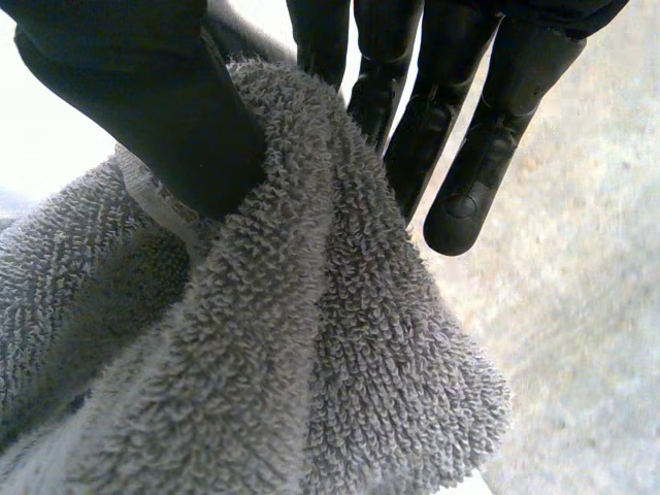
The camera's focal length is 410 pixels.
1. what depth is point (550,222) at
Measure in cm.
67.7
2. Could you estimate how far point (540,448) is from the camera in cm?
59.0
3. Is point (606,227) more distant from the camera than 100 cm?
no
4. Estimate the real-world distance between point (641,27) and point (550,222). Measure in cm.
35.7
